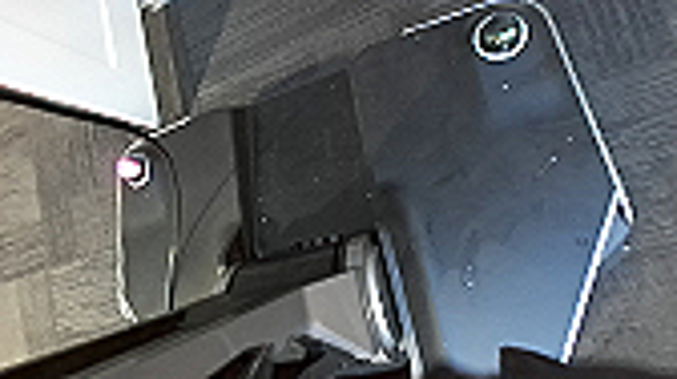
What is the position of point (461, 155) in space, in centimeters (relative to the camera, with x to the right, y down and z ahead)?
(15.8, -4.5, 41.8)

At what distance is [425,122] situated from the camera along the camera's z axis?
444 millimetres

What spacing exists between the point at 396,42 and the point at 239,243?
0.352 meters

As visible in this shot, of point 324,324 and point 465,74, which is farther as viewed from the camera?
point 465,74

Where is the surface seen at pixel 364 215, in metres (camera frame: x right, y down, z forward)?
(0.047, 0.030, 0.458)

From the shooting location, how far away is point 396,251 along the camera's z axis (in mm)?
418

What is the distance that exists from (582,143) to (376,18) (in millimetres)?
483

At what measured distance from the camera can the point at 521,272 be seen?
0.370 meters

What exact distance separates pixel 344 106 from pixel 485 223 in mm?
252

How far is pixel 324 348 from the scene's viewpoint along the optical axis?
277 millimetres

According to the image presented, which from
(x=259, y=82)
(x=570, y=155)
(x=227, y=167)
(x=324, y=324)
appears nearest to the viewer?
(x=324, y=324)

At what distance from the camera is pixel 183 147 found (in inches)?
21.74

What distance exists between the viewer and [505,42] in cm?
41.5

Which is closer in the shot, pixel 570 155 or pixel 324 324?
pixel 324 324

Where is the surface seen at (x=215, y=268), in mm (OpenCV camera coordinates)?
(-158, 106, 492)

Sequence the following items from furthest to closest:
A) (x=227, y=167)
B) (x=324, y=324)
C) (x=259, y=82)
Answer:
(x=259, y=82) > (x=227, y=167) > (x=324, y=324)

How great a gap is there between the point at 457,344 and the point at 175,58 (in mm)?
873

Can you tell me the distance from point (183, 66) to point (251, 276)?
26.84 inches

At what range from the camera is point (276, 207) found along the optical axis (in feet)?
1.689

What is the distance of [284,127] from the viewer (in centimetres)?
55.0

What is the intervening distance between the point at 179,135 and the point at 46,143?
741 mm

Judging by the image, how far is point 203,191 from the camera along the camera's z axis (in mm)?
523

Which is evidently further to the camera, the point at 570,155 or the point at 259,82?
the point at 259,82
